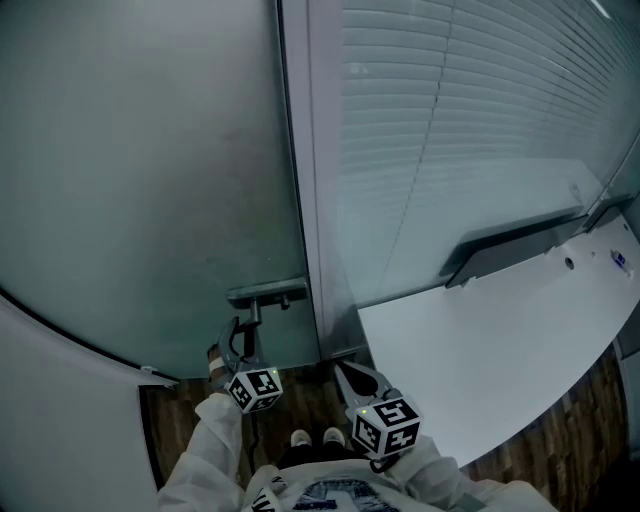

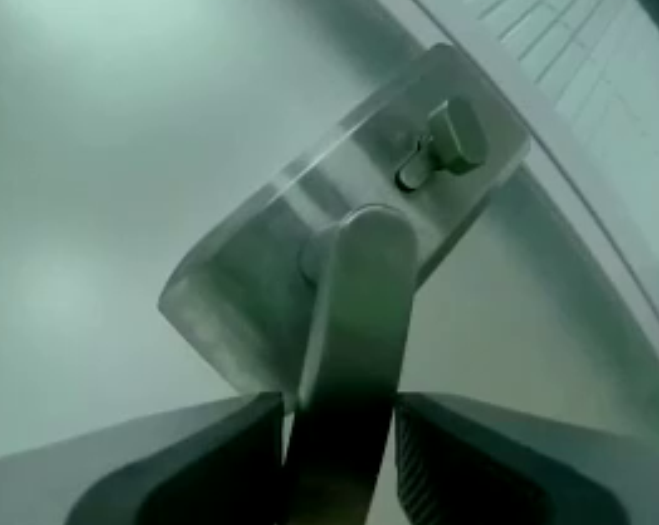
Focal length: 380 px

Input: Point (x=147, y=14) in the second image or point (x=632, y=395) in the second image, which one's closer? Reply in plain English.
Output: point (x=147, y=14) in the second image
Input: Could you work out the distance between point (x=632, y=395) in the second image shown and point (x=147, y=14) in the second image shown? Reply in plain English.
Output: About 0.443 m.
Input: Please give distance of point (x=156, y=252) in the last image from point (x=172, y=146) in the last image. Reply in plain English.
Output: I get 0.051 m.
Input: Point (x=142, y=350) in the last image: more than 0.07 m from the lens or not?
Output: yep
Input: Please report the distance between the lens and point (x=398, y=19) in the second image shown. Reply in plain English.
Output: The depth is 0.190 m.
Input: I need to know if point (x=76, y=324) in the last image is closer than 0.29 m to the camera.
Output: yep
